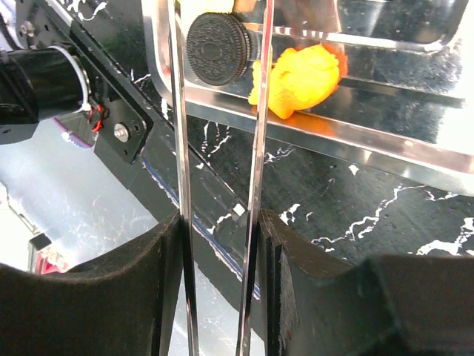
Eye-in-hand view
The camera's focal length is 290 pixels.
Imagine a barrier running down the left edge of the frame. Which would be nearer to it sideways, the orange sweet located at <296, 78> or the black cookie located at <217, 48>?
A. the orange sweet
B. the black cookie
Answer:
B
Suppose the orange sweet located at <296, 78> stays put and the black cookie located at <217, 48> is blown toward it. Would the black cookie located at <217, 48> drift to the right in the photo?
A. yes
B. no
Answer:
A
